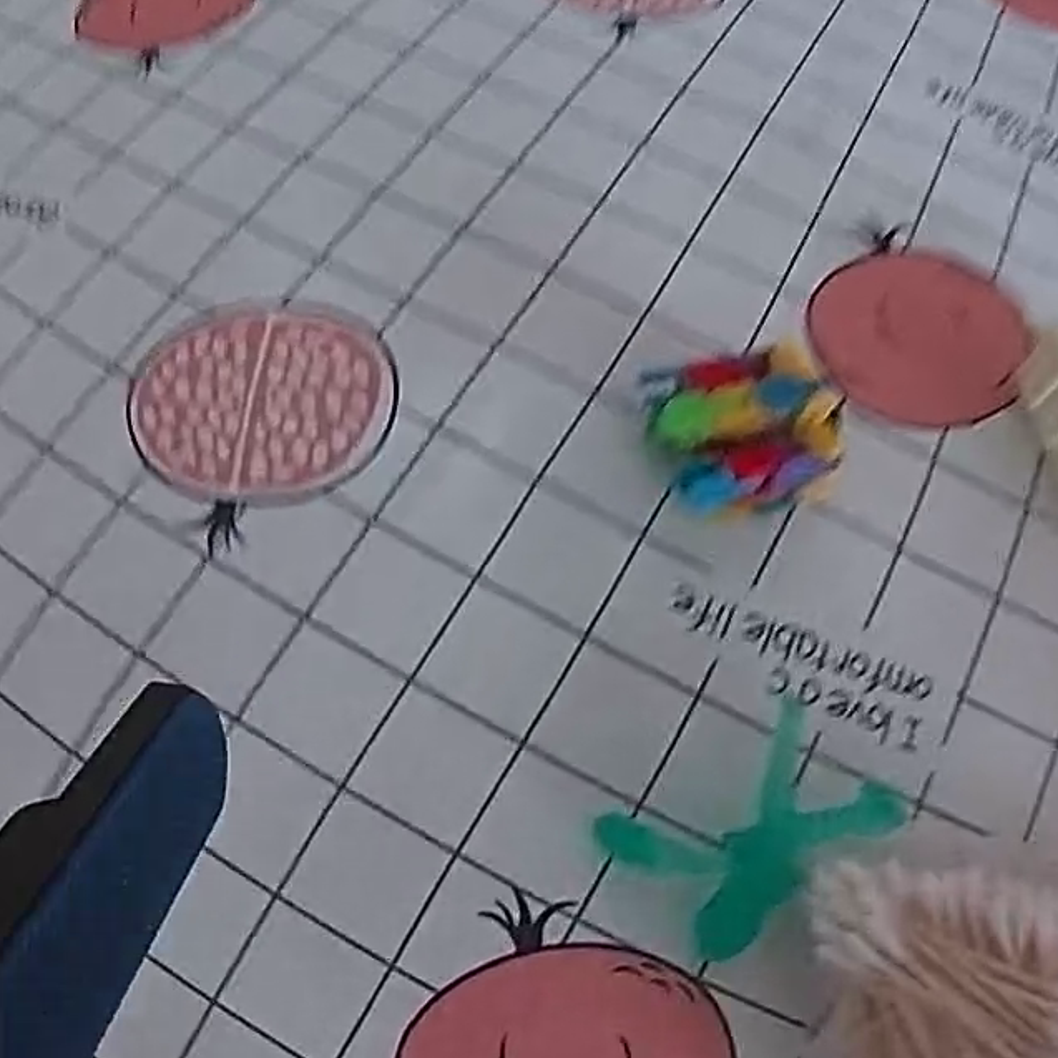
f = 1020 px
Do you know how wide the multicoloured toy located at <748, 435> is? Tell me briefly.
Close to 1.7 inches.
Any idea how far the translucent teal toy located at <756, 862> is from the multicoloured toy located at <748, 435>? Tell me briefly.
Around 3.8 inches, point to point.
